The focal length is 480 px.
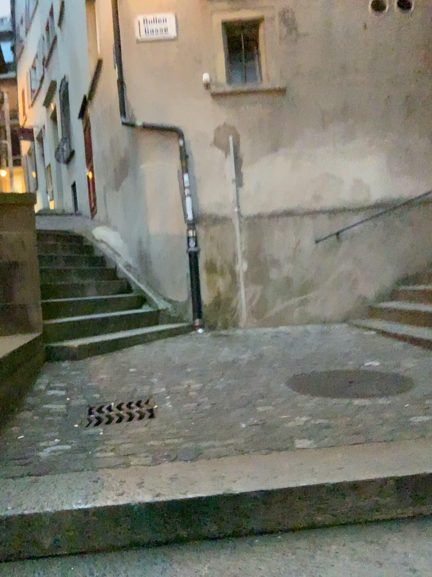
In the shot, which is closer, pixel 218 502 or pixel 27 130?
pixel 218 502

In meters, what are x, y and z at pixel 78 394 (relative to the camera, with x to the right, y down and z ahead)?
(-0.84, 0.69, 2.94)

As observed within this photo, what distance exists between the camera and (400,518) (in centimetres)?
155

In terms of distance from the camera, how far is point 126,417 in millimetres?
2398

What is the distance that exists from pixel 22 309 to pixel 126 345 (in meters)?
0.95

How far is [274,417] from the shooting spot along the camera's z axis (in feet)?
7.19

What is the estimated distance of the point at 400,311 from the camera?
4.72 metres

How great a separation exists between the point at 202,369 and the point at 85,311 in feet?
6.20

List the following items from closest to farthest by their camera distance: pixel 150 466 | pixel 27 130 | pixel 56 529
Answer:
pixel 56 529 → pixel 150 466 → pixel 27 130

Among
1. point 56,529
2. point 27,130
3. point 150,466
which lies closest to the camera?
point 56,529

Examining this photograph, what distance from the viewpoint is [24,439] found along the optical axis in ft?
7.05

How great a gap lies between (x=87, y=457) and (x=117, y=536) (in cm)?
42

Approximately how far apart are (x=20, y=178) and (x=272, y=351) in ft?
8.66

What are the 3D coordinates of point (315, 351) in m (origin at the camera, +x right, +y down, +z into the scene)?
(0.76, 0.52, 3.61)

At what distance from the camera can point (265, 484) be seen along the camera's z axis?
1558 millimetres

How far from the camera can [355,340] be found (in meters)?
3.89

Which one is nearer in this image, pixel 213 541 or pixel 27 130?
pixel 213 541

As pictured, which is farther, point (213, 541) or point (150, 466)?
point (150, 466)

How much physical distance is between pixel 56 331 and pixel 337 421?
114 inches

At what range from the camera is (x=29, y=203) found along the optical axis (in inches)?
163

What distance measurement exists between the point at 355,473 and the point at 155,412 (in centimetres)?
115

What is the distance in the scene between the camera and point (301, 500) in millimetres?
1561

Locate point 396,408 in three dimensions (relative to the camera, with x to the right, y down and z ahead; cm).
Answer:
(82, 57, 217)
